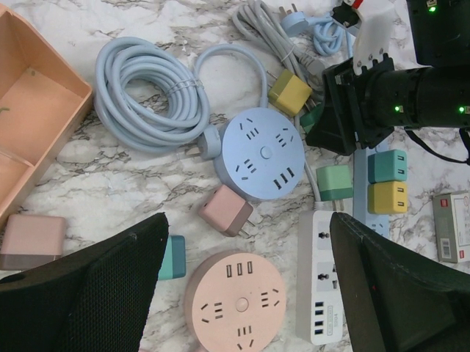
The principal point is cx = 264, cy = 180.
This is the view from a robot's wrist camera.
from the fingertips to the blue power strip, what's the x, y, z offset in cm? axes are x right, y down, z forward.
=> (16.3, 3.9, 29.0)
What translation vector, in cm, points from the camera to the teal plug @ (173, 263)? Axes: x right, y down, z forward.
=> (-8.7, 8.0, 30.5)
